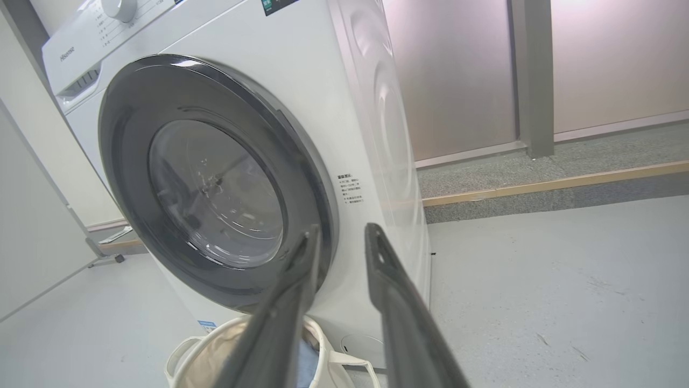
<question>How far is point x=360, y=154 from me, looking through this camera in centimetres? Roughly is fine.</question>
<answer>37 centimetres.</answer>
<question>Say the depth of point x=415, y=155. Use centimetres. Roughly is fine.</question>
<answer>131 centimetres.</answer>
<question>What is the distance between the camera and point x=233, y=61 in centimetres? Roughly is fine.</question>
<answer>37 centimetres.</answer>
